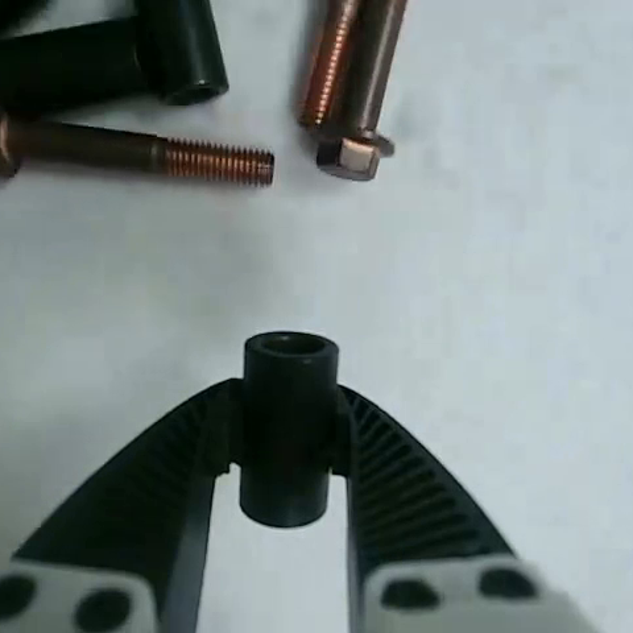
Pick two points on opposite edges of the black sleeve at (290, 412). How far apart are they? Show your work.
Real span ≈ 4.2 cm
Edge pixels: (285, 528), (295, 333)
Apparent span = sqrt((295 - 285)^2 + (528 - 333)^2) = 195 px
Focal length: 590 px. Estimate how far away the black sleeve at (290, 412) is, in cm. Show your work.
Depth = focal length * real span / apparent span = 590 * 4.2 / 195 = 12.7 cm
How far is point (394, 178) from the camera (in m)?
0.156
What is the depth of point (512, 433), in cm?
16.5
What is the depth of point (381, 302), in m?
0.160
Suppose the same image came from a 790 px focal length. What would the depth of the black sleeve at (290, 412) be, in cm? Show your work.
Depth = focal length * real span / apparent span = 790 * 4.2 / 195 = 17.0 cm
